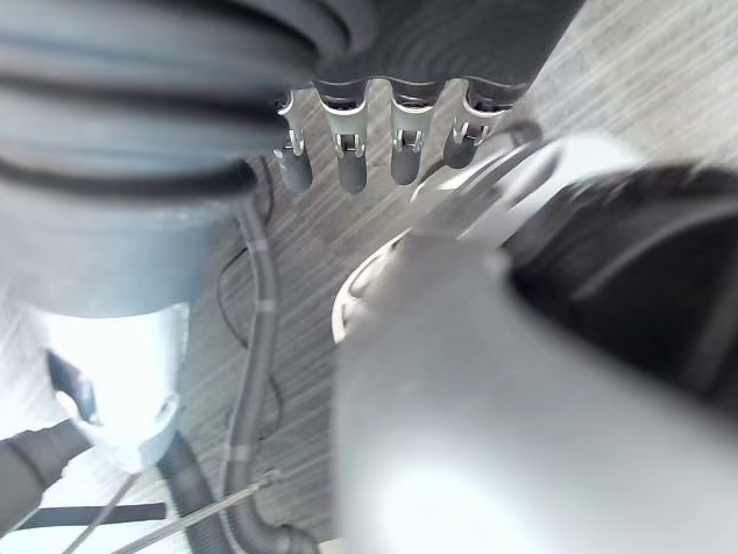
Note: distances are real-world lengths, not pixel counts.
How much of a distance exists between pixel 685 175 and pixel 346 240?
57.8cm

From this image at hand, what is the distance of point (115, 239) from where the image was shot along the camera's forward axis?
81 mm

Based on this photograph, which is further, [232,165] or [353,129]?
[353,129]

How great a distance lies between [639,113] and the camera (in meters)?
0.517

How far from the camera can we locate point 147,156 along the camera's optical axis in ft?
0.209

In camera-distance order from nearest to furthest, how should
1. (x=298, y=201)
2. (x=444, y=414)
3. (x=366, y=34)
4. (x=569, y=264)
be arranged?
(x=366, y=34), (x=444, y=414), (x=569, y=264), (x=298, y=201)

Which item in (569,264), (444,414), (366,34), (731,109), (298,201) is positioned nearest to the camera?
(366,34)

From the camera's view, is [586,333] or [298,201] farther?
[298,201]

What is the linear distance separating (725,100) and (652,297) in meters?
0.584

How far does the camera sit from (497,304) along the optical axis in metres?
0.131

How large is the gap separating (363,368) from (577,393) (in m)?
0.070

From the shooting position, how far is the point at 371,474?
0.105m

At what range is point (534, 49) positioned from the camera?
0.077 meters

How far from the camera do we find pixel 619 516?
0.071 metres

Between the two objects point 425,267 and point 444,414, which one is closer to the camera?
point 444,414

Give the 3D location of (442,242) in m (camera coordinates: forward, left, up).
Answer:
(0.177, -0.037, 0.017)

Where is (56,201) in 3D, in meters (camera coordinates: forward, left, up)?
(0.067, 0.061, 0.015)

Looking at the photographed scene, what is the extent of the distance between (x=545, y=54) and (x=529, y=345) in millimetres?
78

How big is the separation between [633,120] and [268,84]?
0.632 metres

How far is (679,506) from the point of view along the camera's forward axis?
69 millimetres

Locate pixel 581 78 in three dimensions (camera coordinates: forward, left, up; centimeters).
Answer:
(52.4, -30.4, 28.5)

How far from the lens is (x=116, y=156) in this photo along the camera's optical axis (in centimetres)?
6.1

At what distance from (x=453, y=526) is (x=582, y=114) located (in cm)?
61.5
